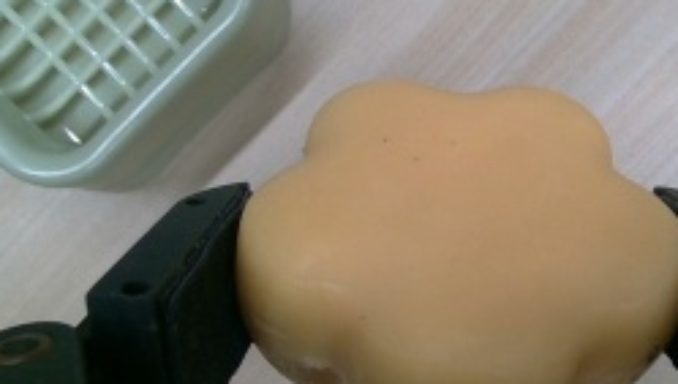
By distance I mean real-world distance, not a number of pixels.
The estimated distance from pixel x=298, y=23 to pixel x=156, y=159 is 5.7 cm.
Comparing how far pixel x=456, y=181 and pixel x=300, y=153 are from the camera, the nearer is pixel x=456, y=181.
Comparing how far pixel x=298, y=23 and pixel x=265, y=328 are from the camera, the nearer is pixel x=265, y=328.
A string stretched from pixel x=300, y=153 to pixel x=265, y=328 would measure 10.5 cm.
